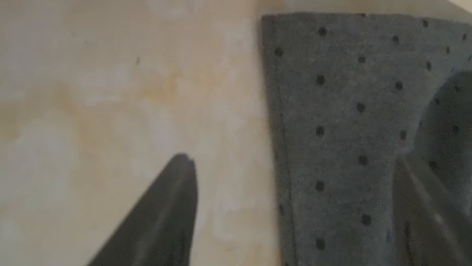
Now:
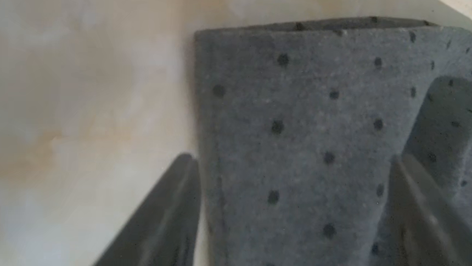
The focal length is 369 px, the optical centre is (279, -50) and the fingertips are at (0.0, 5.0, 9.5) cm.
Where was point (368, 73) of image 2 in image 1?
[388, 46]
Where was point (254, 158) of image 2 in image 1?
[304, 100]
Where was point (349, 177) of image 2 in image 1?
[377, 122]
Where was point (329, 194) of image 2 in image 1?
[362, 134]
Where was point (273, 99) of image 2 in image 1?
[317, 59]
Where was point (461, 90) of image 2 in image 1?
out of view
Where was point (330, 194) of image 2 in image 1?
[363, 134]
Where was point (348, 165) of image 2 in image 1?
[376, 114]
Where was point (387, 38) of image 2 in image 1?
[402, 22]
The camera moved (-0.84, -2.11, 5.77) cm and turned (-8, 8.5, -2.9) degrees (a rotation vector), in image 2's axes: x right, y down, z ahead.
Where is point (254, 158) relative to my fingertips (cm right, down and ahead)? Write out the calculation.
In image 1: (304, 100)
Lens distortion: small
With the camera's turn undone = (304, 100) rotated by (8, -8.5, 2.9) degrees = (243, 43)
Parallax in y = 43 - 158 = -115 px
Pixels from centre = 43 - (-50) = 93 px
Depth = (focal length · move down - pixels from centre · move ahead) / parallax = (369 · (-2.11) - 93 · 5.77) / (-115) = (-778.59 - 536.61) / (-115) = -1315.2 / (-115) = 11.4 cm
Right of the camera ≈ -0.8 cm
Down from the camera ≈ 5.9 cm
From the fingertips = (right, down, depth) - fingertips = (-0.8, 5.9, 11.4) - (0.0, 5.0, 9.5) = (-0.8, 0.9, 1.9) cm
Between the fingers? maybe
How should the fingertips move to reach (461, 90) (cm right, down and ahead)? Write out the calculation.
In image 1: out of view, so can't triangulate
Depth by eye ≈ 19.5 cm
Right of the camera ≈ 9.6 cm
Down from the camera ≈ 6.9 cm
From the fingertips = (right, down, depth) - fingertips = (9.6, 6.9, 19.5) - (0.0, 5.0, 9.5) = (9.6, 1.9, 10.0) cm
Between the fingers? no
